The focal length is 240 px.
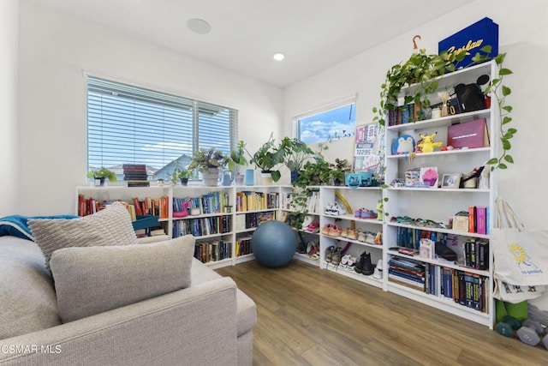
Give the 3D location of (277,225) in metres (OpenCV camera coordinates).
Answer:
(0.05, 0.52, 2.96)

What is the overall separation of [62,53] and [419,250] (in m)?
3.92

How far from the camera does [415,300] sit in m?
2.19

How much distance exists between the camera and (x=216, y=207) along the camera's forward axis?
3051 mm

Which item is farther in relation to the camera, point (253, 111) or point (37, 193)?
point (253, 111)

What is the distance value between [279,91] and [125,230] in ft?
11.3

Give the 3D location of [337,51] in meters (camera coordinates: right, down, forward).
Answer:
(0.79, -1.63, 2.92)

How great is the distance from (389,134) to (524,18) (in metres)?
1.26

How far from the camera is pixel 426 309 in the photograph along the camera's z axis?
206 cm

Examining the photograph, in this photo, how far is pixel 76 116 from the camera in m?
2.36

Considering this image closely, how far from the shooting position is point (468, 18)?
7.07ft

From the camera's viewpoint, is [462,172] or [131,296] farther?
[462,172]

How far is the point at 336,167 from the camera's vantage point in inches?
121

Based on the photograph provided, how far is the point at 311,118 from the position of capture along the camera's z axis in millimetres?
3721

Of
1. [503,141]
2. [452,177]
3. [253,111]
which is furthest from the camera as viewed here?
[253,111]

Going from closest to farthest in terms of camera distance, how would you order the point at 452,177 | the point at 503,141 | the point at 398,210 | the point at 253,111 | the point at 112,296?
the point at 112,296 < the point at 503,141 < the point at 452,177 < the point at 398,210 < the point at 253,111

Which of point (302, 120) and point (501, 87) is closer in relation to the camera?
point (501, 87)

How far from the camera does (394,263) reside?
237cm

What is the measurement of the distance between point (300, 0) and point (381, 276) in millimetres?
2779

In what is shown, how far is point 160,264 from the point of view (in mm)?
913

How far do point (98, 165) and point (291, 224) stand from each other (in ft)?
7.90

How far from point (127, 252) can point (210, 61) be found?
118 inches

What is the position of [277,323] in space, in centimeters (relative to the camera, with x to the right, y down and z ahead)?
(3, 109, 184)
